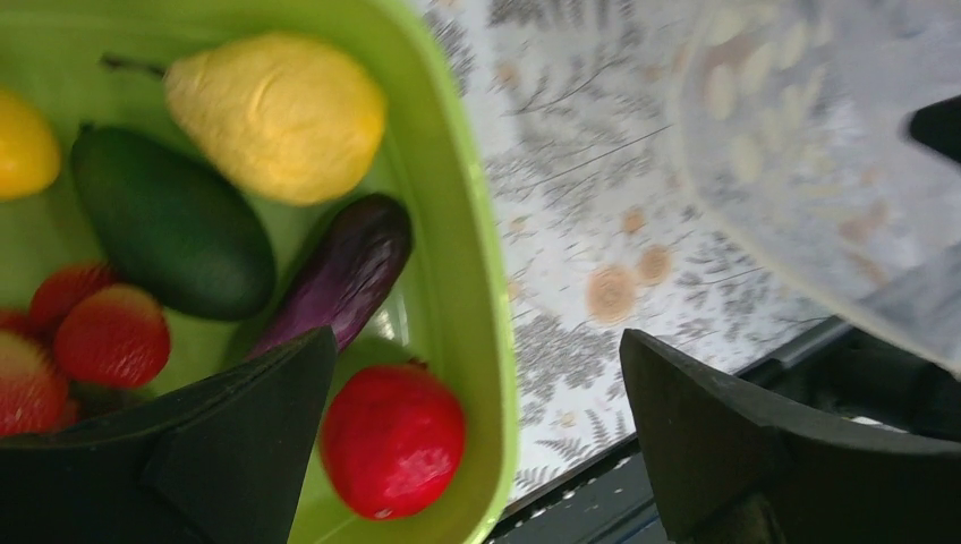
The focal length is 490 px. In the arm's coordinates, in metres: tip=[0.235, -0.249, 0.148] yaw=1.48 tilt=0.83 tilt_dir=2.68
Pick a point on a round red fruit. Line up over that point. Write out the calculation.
Round red fruit: pixel (111, 342)
Where the gripper would land: (390, 285)
Gap right in the picture ≈ -0.117 m
Gap up in the picture ≈ -0.010 m
Picture right, in the arm's axes = (cos(yaw), sin(yaw)) = (cos(1.48), sin(1.48)) = (0.091, 0.996)
Picture up, in the arm's axes = (-sin(yaw), cos(yaw)) = (-0.996, 0.091)
Move = gap right · picture right + gap up · picture up = -0.117 · (0.091, 0.996) + (-0.010) · (-0.996, 0.091) = (-0.001, -0.117) m
New position = tip + move = (0.235, -0.249) + (-0.001, -0.117) = (0.234, -0.366) m
Distance to move = √((-0.001)² + (-0.117)²) = 0.117 m
Lined up before moving (within 0.02 m)? 0.117 ≥ 0.02, so no
